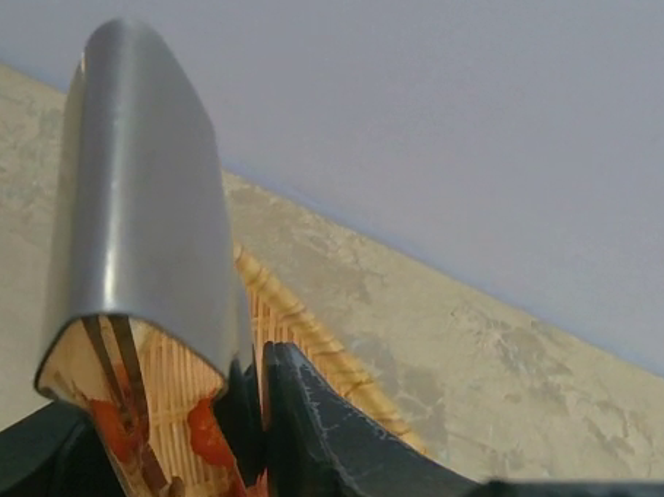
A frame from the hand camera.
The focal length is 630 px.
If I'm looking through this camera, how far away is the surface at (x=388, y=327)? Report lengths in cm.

41.3 centimetres

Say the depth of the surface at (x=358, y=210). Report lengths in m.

0.426 metres

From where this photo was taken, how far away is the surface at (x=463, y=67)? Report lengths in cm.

32.9 centimetres

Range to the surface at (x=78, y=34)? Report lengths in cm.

35.0 centimetres

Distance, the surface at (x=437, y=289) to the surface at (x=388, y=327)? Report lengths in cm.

5.3 centimetres

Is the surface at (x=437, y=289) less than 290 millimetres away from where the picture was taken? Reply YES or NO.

NO

